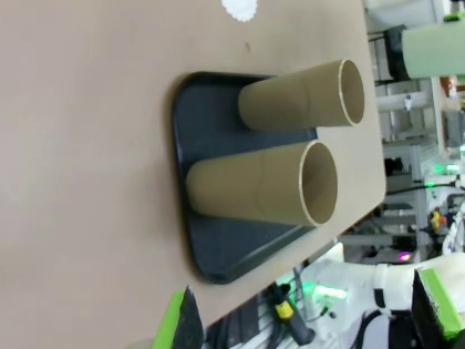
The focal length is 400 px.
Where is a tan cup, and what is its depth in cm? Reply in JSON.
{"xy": [286, 185], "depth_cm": 36.4}
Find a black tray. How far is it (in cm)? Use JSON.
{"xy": [229, 246], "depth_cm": 50.6}
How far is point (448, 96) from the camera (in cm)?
214.0
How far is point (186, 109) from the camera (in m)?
0.466
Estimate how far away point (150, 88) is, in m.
0.421
